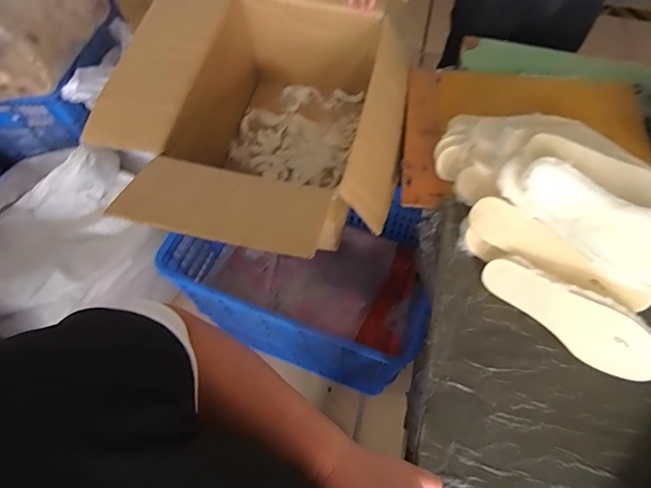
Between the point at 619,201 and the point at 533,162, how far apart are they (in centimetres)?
12.1

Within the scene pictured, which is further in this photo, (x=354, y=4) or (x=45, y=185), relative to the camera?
(x=45, y=185)

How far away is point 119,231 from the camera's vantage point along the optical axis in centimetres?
121.4

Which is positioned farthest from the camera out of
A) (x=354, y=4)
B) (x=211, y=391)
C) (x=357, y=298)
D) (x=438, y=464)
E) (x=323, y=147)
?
(x=357, y=298)

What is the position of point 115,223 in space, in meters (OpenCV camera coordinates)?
(-0.611, -0.060, 1.214)

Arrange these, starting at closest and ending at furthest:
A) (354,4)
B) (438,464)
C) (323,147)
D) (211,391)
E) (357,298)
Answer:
(211,391) < (438,464) < (354,4) < (323,147) < (357,298)

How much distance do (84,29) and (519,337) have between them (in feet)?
4.430

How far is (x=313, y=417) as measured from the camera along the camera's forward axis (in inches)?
15.25

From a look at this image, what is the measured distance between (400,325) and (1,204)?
111.8cm

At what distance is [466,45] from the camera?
979 mm

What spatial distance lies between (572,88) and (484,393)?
686 mm

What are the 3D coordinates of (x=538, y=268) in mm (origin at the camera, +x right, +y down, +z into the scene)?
(328, 37, 612)

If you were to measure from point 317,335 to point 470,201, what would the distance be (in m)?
0.446

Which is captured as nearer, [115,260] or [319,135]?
[319,135]

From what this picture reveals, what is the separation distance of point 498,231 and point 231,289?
0.733 meters

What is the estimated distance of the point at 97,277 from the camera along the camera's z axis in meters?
1.135

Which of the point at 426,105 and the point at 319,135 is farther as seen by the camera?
the point at 319,135

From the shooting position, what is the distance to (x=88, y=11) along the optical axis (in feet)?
3.847

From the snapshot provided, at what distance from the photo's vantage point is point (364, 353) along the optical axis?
86.8cm

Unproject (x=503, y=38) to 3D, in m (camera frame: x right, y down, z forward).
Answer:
(0.438, -0.504, 0.983)

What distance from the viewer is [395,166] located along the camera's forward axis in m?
0.792

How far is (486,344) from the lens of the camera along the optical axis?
24.36 inches

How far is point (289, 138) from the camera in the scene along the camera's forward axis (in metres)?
1.002
